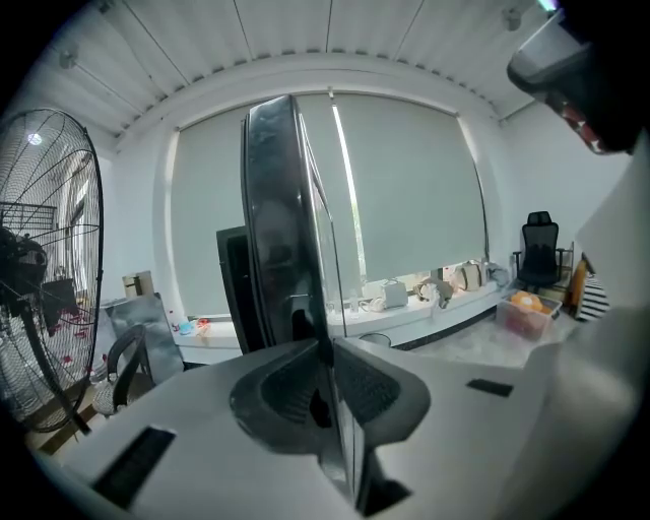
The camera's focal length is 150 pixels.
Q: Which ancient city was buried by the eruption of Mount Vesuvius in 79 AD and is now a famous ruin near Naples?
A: Pompeii
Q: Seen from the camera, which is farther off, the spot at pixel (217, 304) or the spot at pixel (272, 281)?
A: My answer is the spot at pixel (217, 304).
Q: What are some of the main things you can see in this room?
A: Fan, monitor, chairs, window blinds, plastic bin
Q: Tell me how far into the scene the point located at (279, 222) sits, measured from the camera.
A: That's 10.5 cm.
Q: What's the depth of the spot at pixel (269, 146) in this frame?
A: Its depth is about 10.1 cm.
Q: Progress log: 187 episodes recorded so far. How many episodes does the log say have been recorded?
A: The log says 187 episodes have been recorded.
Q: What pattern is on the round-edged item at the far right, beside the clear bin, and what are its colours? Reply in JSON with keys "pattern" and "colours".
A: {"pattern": "stripes", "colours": ["black", "white"]}
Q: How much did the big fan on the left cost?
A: I can't tell what the fan cost from a photo.
